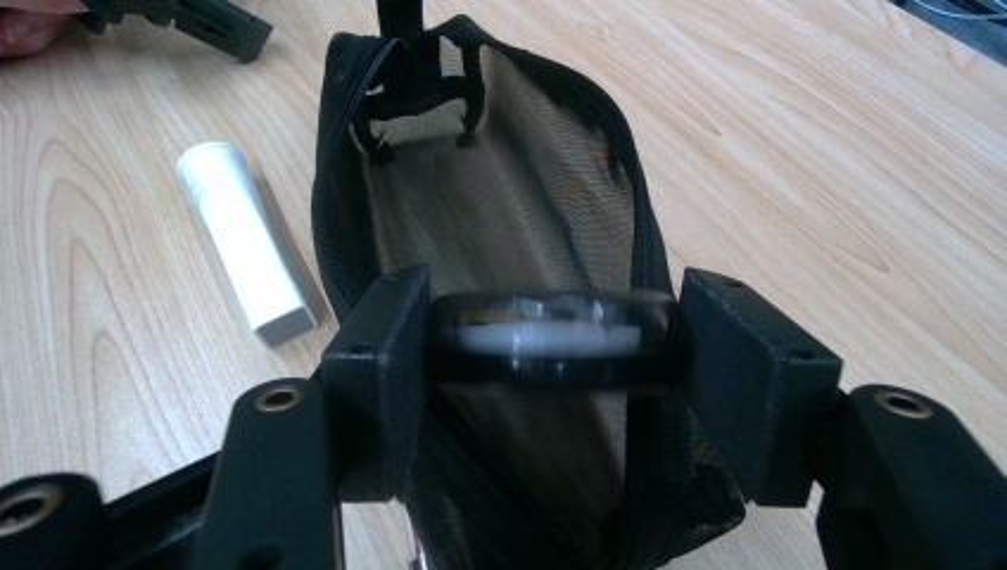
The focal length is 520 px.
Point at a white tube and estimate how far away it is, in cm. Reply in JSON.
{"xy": [248, 243], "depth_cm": 19.0}
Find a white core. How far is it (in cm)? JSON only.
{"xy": [552, 345], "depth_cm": 8.9}
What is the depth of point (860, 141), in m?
0.264
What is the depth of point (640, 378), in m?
0.092
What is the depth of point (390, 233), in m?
0.217
